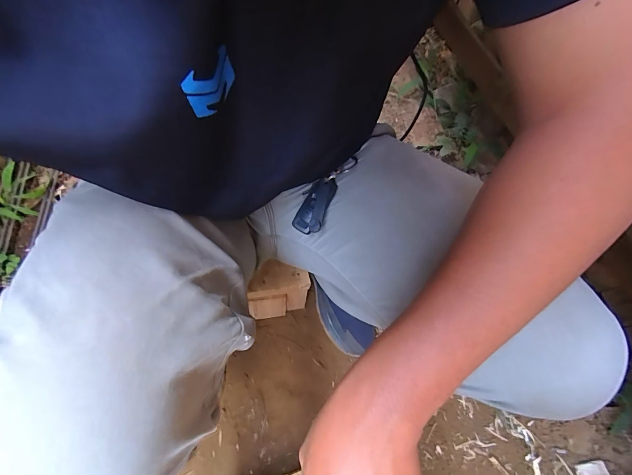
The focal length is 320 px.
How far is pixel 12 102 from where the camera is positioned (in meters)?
0.177

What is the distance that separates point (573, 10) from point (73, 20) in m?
0.255

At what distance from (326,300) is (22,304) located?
0.496 meters

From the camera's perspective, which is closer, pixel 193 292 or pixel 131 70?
pixel 131 70

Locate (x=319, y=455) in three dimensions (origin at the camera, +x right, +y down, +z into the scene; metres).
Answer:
(0.002, 0.146, 0.213)

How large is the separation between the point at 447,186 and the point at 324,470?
0.935 ft

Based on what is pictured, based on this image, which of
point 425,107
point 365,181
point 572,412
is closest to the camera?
point 572,412

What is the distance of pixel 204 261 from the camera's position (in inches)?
11.08

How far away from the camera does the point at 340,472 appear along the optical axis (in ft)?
0.660

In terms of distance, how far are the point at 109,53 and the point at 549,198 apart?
0.255m

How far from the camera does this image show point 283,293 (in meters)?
0.551

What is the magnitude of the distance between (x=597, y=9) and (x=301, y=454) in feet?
1.068

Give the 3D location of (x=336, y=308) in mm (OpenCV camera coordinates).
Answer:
(39, 139, 629)

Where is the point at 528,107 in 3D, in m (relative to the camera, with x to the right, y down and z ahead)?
(0.135, -0.082, 0.210)

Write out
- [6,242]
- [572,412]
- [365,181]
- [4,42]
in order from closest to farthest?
1. [4,42]
2. [572,412]
3. [365,181]
4. [6,242]

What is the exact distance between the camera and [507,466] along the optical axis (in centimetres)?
60.5

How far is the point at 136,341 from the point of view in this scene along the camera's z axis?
0.622ft

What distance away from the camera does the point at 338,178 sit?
0.405 metres

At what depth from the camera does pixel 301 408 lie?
570mm

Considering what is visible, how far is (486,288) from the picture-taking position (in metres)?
0.191

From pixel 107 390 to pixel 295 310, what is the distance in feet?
1.642

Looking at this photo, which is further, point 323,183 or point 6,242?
point 6,242

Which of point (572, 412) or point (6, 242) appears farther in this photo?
point (6, 242)
